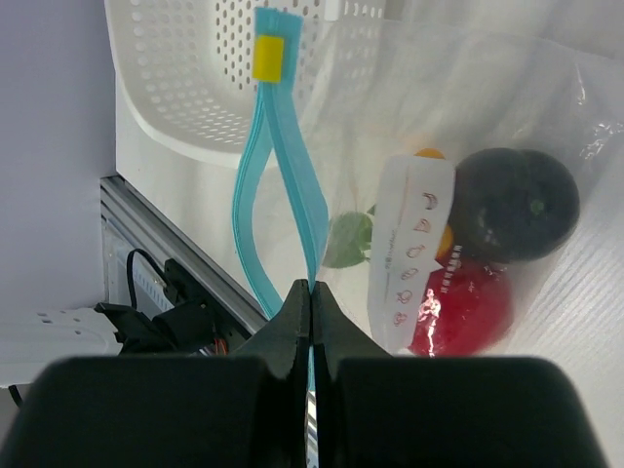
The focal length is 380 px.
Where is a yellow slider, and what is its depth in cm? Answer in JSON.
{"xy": [268, 58], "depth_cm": 12.5}
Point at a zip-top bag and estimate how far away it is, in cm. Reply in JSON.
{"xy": [390, 88], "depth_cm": 26.5}
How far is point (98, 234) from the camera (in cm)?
68.1
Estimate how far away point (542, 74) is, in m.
0.205
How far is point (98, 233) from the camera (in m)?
0.679
